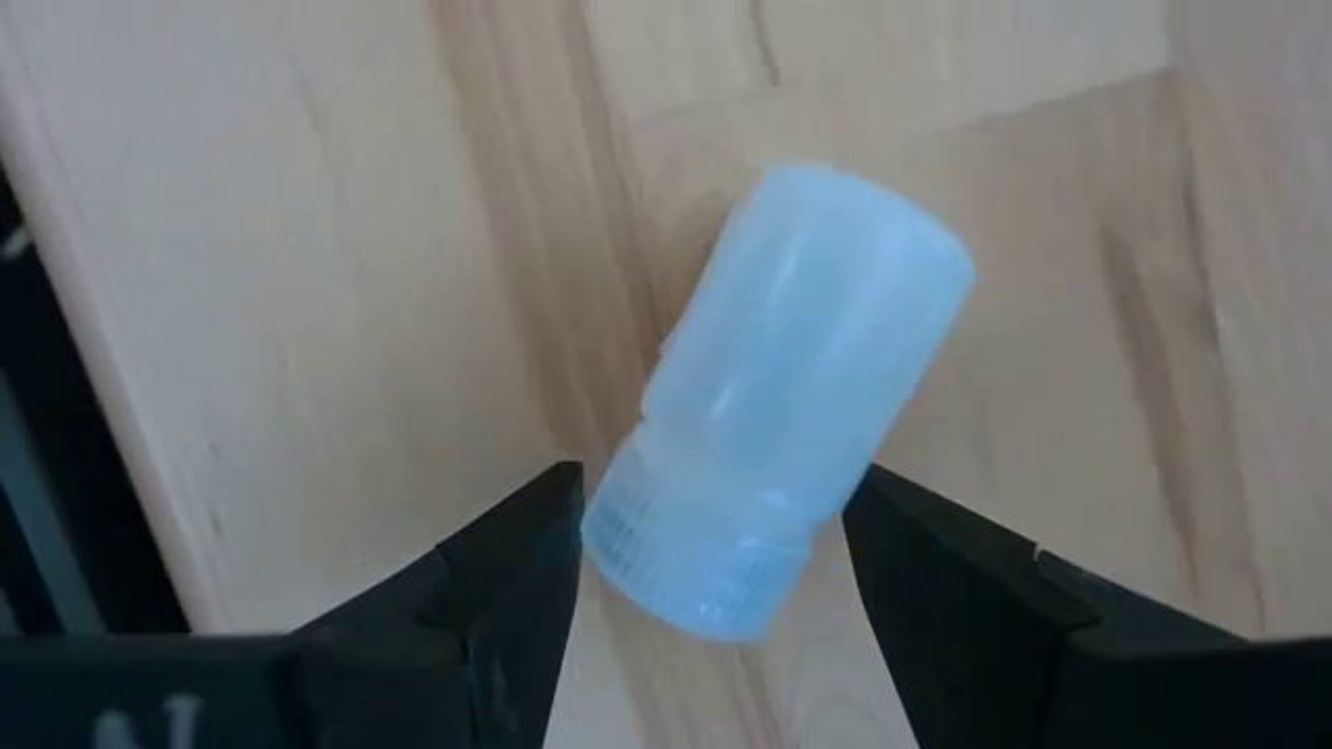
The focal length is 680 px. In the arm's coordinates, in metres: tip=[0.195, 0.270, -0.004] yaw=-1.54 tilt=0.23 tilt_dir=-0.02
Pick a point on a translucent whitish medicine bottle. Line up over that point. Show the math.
Translucent whitish medicine bottle: pixel (781, 385)
Going straight down, the gripper lands at: (727, 486)
Error right in the image ≈ 0.006 m
Error up in the image ≈ 0.019 m
Image right, in the arm's axes = (cos(yaw), sin(yaw)) = (cos(-1.54), sin(-1.54)) = (0.031, -1.000)
Image up, in the arm's axes = (-sin(yaw), cos(yaw)) = (1.000, 0.031)
Move = error right * image right + error up * image up = 0.006 * (0.031, -1.000) + 0.019 * (1.000, 0.031) = (0.019, -0.005) m
Target = tip + move = (0.195, 0.270) + (0.019, -0.005) = (0.214, 0.265) m
Length of the move = sqrt(0.019^2 + (-0.005)^2) = 0.01965 m
Lined up before the move (within 0.02 m)? 0.01965 < 0.02, so yes
